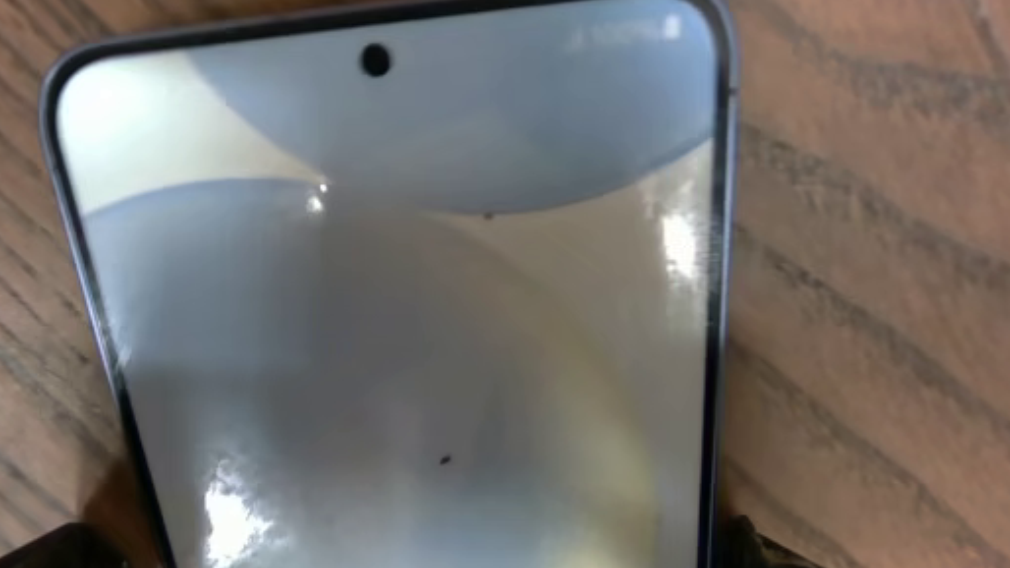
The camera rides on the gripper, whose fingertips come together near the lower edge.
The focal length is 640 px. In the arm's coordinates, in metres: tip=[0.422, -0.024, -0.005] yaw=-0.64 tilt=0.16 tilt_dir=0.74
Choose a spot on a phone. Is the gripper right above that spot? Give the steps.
Phone: at (395, 195)
Spot straight below the gripper: (410, 561)
Error right in the picture: about -0.002 m
Error up in the picture: about 0.053 m
Picture right, in the arm's axes = (cos(yaw), sin(yaw)) = (cos(-0.64), sin(-0.64)) = (0.802, -0.597)
Picture up, in the arm's axes = (-sin(yaw), cos(yaw)) = (0.597, 0.802)
Move = error right * picture right + error up * picture up = -0.002 * (0.802, -0.597) + 0.053 * (0.597, 0.802) = (0.030, 0.044) m
New position = tip + move = (0.422, -0.024) + (0.030, 0.044) = (0.452, 0.020) m
Length of the move = sqrt(0.030^2 + 0.044^2) = 0.053 m
Lined up (within 0.02 m)? 0.053 >= 0.02, so no
